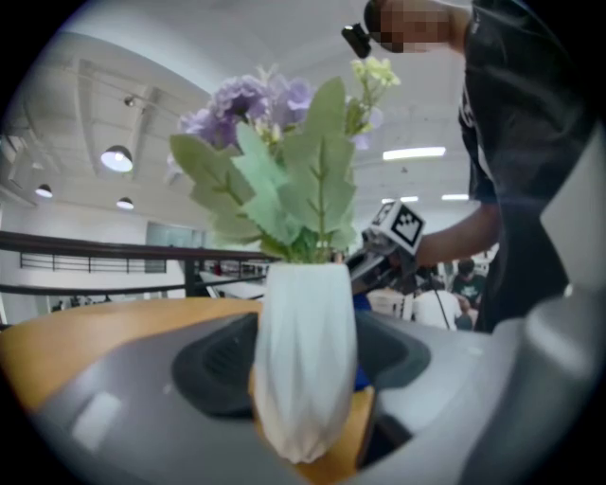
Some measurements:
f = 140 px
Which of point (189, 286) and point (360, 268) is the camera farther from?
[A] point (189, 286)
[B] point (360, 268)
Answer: A
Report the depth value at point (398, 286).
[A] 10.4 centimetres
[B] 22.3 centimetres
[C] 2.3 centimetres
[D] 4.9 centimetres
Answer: B
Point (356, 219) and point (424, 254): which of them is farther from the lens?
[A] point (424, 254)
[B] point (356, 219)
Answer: B
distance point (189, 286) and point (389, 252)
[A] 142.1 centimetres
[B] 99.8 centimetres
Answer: B
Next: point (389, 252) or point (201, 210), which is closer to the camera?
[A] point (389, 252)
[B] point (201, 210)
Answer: A
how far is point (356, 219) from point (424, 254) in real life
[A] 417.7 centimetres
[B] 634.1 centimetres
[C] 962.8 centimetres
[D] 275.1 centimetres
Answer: B
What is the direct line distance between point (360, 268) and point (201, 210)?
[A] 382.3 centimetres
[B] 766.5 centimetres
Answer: B
